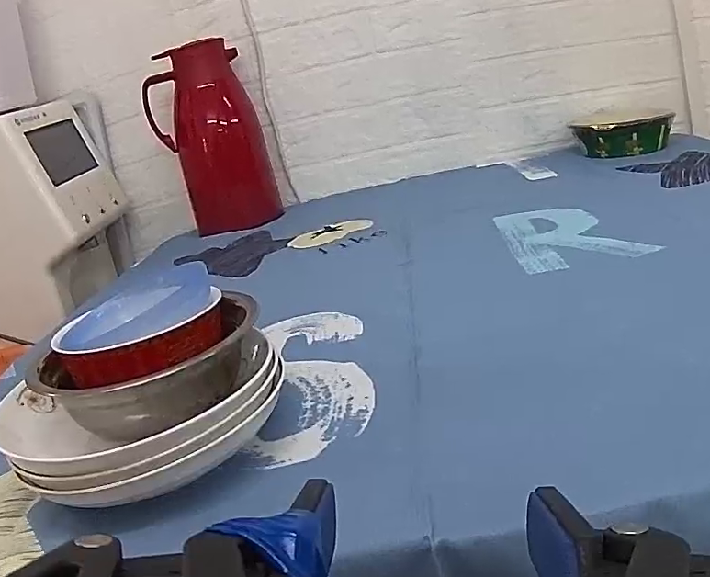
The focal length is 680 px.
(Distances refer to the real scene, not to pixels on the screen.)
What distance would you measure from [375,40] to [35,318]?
0.68 meters

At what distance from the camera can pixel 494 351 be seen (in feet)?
1.38

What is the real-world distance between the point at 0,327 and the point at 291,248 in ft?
1.71

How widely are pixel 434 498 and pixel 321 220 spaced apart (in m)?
0.69

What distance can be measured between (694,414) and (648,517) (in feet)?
0.24

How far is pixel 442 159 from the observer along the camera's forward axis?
1.10 meters

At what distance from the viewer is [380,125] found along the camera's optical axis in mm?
1088

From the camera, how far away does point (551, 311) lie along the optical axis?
45.8cm

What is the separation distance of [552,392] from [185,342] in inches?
7.95

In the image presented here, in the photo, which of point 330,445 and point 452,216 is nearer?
point 330,445

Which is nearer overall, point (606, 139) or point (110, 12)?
point (606, 139)

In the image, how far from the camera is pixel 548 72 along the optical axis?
103.7 cm

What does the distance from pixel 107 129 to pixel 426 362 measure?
89.8 cm

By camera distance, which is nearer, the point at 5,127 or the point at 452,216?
the point at 452,216

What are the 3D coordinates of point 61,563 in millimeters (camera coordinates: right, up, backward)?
(-42, -37, -84)

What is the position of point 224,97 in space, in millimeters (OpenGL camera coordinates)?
(-201, 288, -1001)

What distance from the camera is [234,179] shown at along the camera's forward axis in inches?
39.99

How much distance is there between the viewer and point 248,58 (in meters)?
1.07

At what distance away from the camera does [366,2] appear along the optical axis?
3.369ft

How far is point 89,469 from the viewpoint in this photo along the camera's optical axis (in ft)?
1.05

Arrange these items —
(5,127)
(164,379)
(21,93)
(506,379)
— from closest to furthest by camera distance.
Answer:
(164,379), (506,379), (5,127), (21,93)

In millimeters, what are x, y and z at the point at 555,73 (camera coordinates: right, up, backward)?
(315, 351, -1038)

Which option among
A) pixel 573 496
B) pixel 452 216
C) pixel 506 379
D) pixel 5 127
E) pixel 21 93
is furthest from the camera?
pixel 21 93
